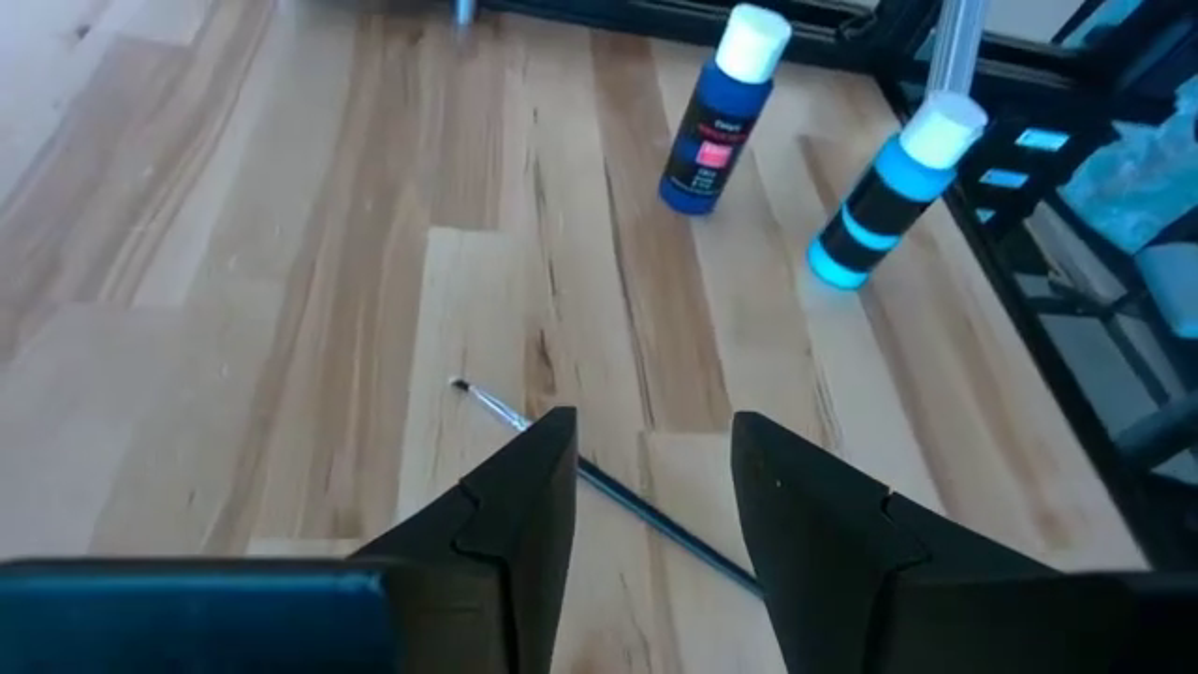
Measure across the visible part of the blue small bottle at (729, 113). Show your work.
True size ~ 3.1 cm
Opposite edges: (692, 95), (753, 125)
Apparent size = sqrt((753 - 692)**2 + (125 - 95)**2) = 68 px
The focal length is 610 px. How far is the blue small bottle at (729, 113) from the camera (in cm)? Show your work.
Distance = focal length * true size / apparent size = 610 * 3.1 / 68 = 27.8 cm
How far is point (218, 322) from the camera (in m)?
0.232
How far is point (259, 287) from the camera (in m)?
0.245
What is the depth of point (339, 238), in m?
0.267
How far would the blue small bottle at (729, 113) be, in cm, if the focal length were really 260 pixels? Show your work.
Distance = focal length * true size / apparent size = 260 * 3.1 / 68 = 11.9 cm
